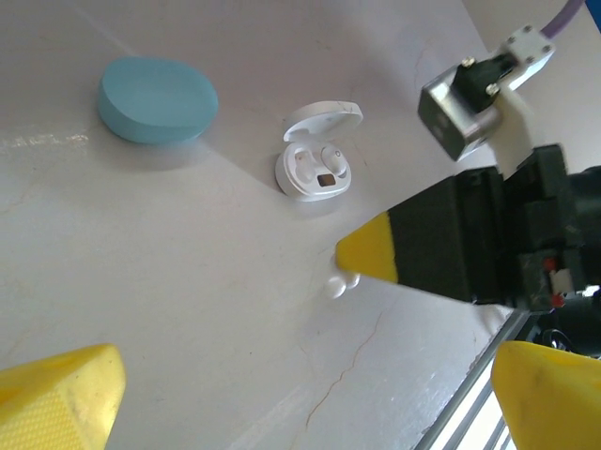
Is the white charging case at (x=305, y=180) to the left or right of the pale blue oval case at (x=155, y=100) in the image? right
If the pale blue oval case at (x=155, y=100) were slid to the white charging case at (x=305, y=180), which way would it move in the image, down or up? down
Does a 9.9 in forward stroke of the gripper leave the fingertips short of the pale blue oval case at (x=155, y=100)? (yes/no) No.
